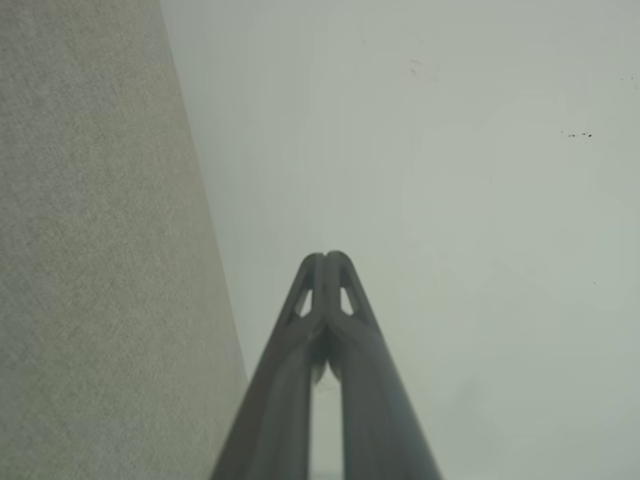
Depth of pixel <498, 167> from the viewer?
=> 57.9 cm.
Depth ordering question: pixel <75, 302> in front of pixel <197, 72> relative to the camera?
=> Yes.
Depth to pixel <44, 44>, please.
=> 18.0 cm.
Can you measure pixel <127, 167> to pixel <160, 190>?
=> 4.5 cm.
